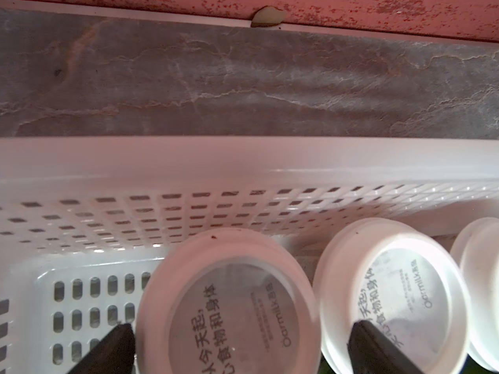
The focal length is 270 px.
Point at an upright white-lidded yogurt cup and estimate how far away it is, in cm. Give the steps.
Position in the image: (231, 326)
Edge pixels: (136, 325), (319, 325)
Size in pixels = 319 - 136 = 183 px
True size ≈ 6.6 cm
Distance from the camera = focal length * true size / size in pixels = 270 * 6.6 / 183 = 9.7 cm
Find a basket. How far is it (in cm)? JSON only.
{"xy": [236, 164], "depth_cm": 8.1}
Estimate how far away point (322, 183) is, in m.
0.095
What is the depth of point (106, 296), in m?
0.156
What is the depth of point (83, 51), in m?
0.178
